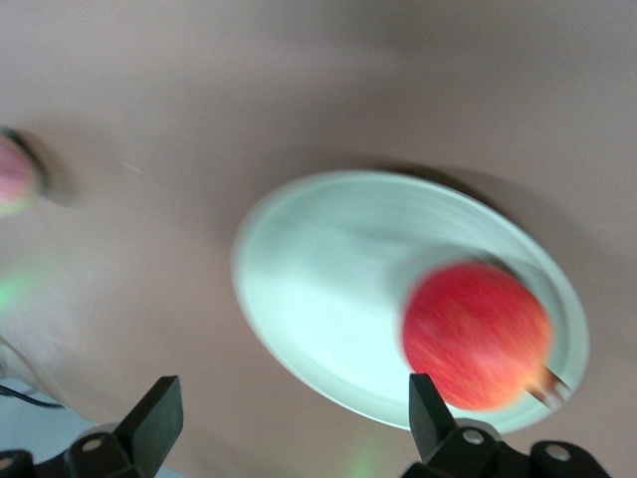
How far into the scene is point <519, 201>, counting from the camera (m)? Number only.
0.208
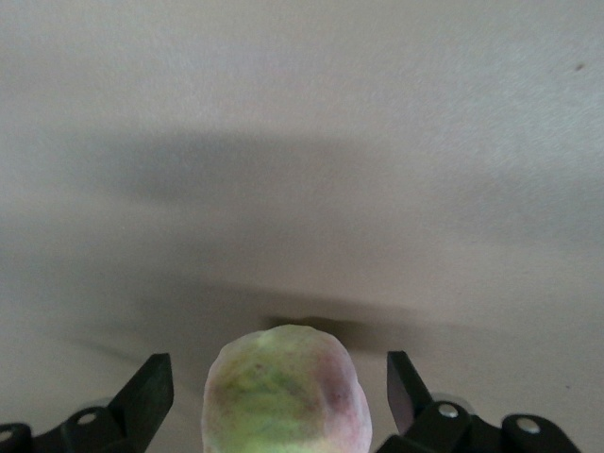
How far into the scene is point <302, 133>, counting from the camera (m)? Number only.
0.172
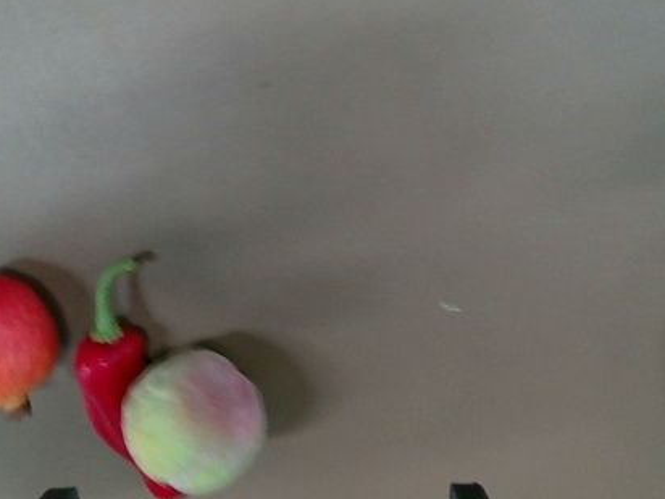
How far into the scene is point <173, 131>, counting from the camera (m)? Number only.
0.325
